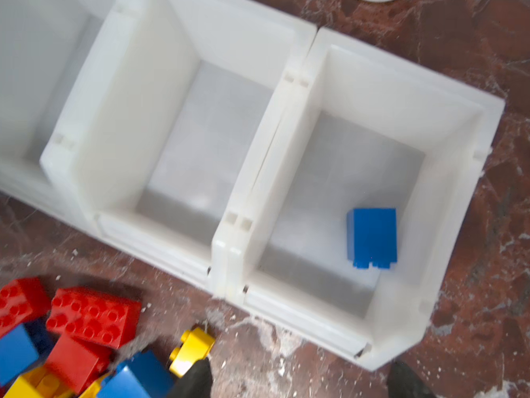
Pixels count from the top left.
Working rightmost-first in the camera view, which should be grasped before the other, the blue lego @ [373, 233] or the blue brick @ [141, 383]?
The blue lego.
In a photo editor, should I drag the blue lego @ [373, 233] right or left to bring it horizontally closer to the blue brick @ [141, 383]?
Left.
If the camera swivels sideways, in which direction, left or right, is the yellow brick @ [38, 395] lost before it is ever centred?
Right.
